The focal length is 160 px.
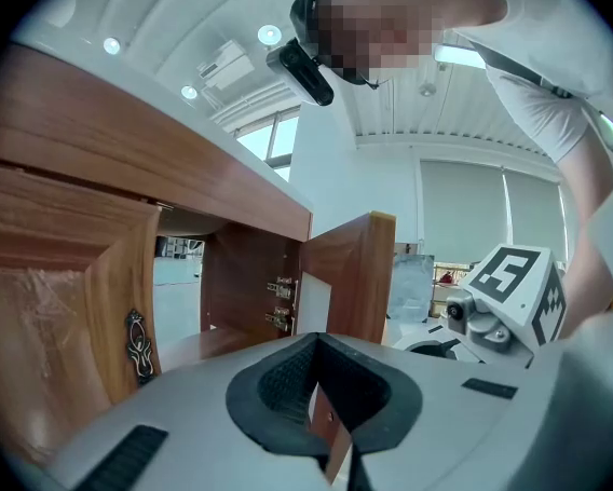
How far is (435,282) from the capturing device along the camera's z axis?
2.232 metres

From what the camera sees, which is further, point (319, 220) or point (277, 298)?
point (319, 220)

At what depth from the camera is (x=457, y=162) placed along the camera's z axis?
2.275 metres

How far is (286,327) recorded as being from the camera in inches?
15.53

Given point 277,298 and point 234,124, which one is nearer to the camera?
point 277,298

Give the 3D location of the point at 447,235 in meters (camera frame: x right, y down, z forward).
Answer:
(2.466, -0.205, 2.296)

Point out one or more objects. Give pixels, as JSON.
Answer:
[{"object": "hinges", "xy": [282, 319]}]

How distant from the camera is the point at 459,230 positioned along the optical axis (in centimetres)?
221.6

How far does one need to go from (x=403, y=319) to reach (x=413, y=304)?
0.259 metres

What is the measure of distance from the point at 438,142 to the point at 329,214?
8.361 ft

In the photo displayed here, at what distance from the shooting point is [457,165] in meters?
2.287

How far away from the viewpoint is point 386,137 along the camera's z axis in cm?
264.5

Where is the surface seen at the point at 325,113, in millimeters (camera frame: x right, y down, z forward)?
(414, -3219, 3374)

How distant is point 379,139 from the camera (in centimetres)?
270.4

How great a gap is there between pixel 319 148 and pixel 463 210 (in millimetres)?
3167

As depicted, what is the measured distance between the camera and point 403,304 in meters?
1.926

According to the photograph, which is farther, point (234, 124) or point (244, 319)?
point (234, 124)

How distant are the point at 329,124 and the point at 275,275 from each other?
4.114 metres
